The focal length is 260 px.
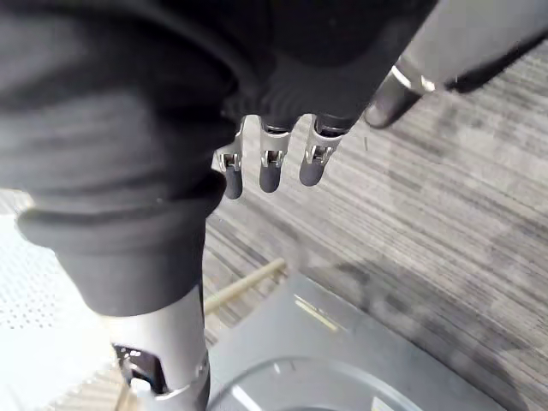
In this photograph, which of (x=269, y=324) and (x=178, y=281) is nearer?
(x=178, y=281)

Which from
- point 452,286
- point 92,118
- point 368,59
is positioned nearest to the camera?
point 92,118

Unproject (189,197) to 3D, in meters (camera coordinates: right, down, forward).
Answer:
(-0.017, -0.004, 0.059)

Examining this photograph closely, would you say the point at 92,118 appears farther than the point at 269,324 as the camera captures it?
No

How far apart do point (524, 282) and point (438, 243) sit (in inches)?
5.98

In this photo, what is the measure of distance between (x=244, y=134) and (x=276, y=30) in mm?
673

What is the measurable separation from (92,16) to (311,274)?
0.688 meters

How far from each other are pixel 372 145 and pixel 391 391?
0.460m

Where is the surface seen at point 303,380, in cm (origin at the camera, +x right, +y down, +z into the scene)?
(5.8, 25.6, 40.2)

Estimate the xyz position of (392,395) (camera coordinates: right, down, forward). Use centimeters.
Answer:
(21.1, 29.9, 42.8)

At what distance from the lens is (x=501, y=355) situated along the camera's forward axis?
0.508m

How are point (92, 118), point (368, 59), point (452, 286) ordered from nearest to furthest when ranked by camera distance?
1. point (92, 118)
2. point (368, 59)
3. point (452, 286)

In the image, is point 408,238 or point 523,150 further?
point 408,238

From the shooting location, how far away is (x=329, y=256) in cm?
64.9

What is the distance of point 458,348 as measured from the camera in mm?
546

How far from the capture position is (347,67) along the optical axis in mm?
67

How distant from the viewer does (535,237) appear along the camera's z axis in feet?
1.465

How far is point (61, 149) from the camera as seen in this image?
0.043 meters

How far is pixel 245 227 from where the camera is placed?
761 mm

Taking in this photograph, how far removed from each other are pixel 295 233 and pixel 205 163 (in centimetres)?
63.2

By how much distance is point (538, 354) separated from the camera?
0.476 m

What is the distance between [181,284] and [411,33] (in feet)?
0.278

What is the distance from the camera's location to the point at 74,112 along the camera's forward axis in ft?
0.135
